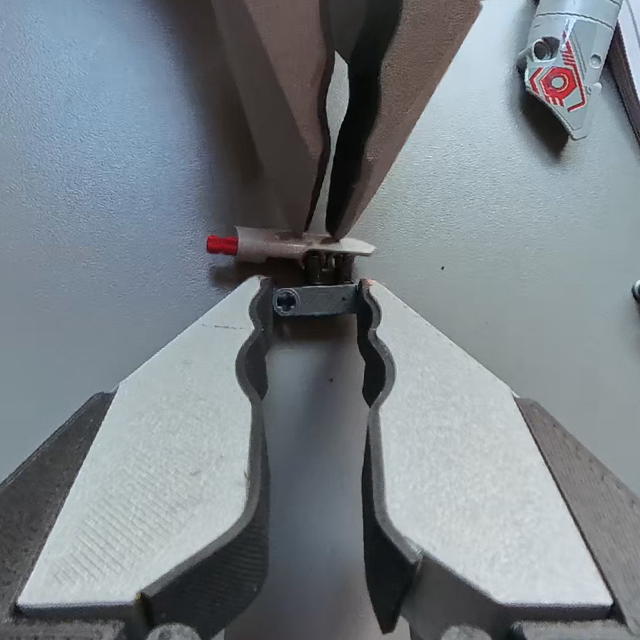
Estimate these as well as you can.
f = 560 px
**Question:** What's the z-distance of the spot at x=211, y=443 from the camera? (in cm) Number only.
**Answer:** 8.4

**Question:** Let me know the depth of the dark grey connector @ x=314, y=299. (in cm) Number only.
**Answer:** 14.8

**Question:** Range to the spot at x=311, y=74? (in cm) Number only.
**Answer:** 12.4

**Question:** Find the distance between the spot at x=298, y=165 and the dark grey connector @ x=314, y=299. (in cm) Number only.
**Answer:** 3.4

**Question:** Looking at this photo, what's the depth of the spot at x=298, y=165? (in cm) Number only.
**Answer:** 13.5

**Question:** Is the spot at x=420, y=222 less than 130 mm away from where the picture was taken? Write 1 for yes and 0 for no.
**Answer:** 0

